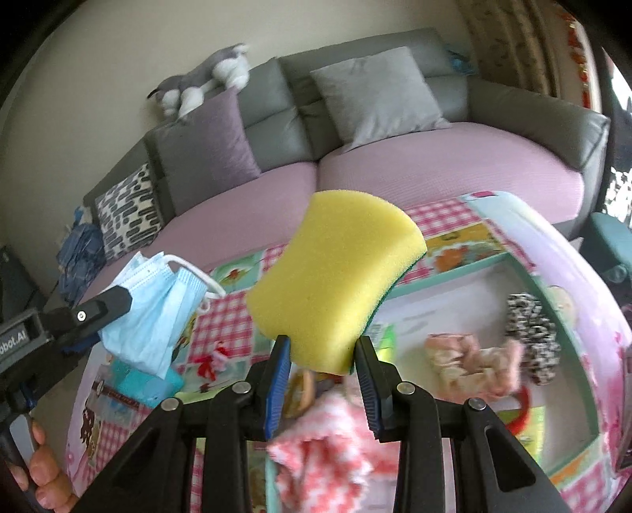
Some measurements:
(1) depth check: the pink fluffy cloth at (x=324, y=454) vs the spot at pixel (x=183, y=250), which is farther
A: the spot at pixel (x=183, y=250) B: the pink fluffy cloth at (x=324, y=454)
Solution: A
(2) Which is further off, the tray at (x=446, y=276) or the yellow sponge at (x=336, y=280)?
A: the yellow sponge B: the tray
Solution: B
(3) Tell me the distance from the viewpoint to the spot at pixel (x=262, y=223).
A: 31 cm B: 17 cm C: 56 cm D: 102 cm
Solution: C
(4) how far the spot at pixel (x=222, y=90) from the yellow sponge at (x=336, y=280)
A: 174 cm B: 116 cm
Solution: B
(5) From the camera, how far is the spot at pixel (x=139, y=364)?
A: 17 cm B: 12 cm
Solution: B
